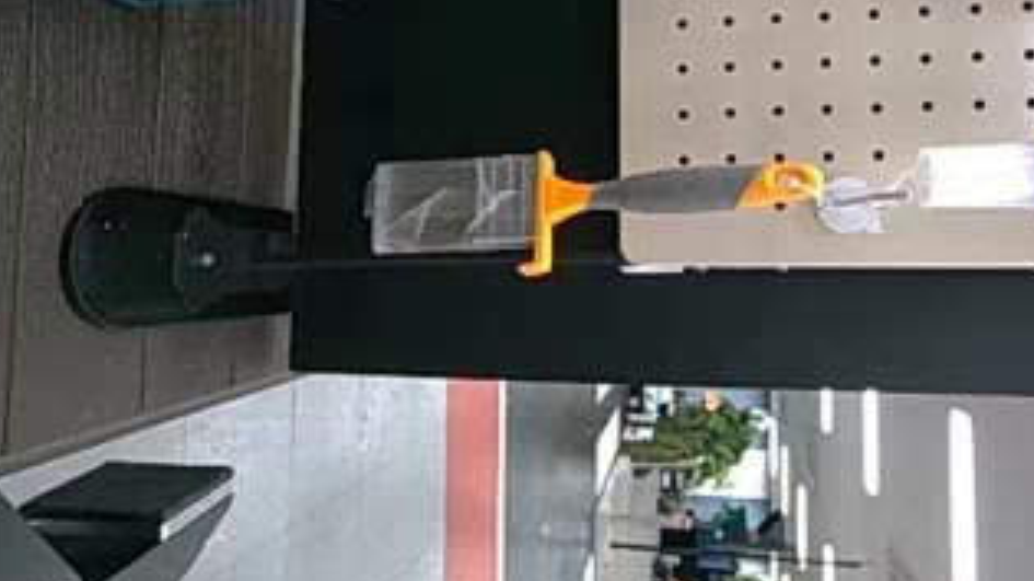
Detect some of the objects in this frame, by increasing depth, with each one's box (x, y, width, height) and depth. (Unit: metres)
- orange and gray paintbrush: [368, 151, 456, 125]; 0.376 m
- white plastic hook: [814, 177, 79, 56]; 0.392 m
- green potted plant: [627, 400, 131, 86]; 3.211 m

